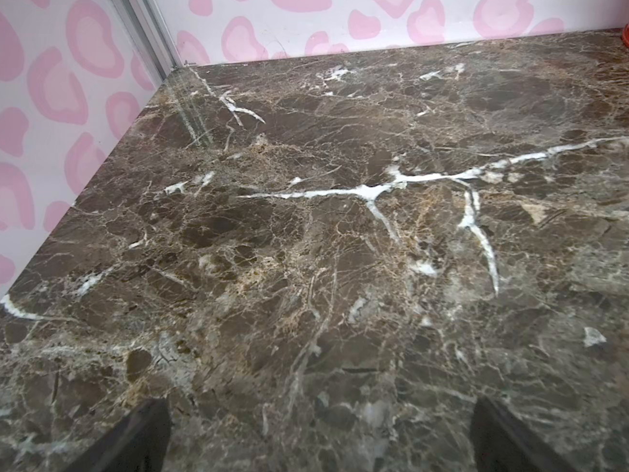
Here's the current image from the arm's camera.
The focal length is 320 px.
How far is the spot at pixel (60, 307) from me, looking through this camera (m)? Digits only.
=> 0.220
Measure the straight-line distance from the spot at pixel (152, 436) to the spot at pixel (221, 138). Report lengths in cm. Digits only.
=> 25.7
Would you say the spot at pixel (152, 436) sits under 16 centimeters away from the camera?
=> yes
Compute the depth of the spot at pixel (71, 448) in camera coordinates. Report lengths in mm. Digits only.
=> 166
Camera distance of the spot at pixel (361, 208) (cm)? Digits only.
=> 22.4
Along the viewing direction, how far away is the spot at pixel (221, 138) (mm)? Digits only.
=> 302
